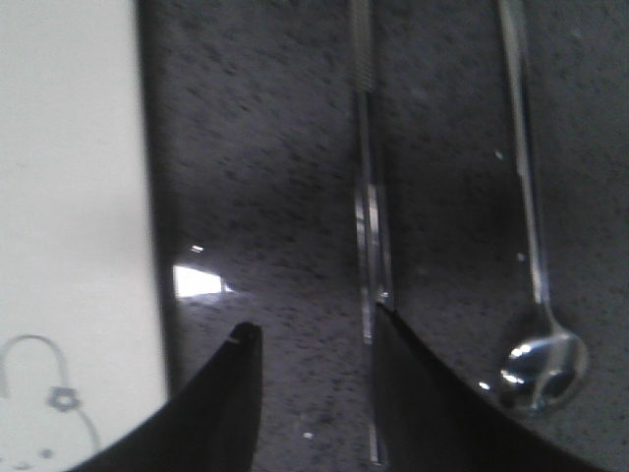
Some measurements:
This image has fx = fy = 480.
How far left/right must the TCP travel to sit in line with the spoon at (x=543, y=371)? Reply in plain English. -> For the fingers to line up with the spoon at (x=543, y=371), the hand should shift 3.6 in right.
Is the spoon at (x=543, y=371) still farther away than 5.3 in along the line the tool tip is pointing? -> No
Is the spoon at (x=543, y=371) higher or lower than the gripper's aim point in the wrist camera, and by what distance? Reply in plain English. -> In the tool frame, the up-or-down offset from the tool line to the spoon at (x=543, y=371) is 2.2 in down.
